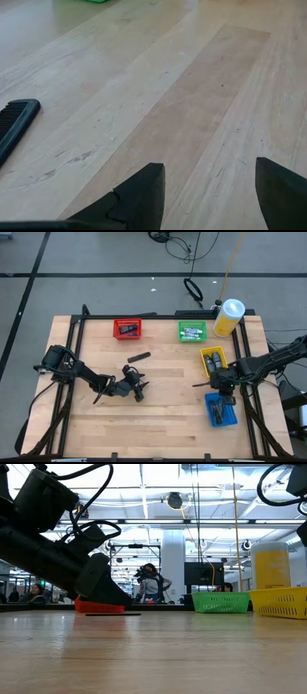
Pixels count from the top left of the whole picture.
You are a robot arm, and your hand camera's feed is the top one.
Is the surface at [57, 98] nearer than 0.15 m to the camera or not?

no

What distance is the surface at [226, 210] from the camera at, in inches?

4.8

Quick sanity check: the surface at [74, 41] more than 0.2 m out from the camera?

yes

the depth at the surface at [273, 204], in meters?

0.083

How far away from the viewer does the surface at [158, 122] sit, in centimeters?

17.1

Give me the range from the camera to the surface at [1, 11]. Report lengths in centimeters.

34.1

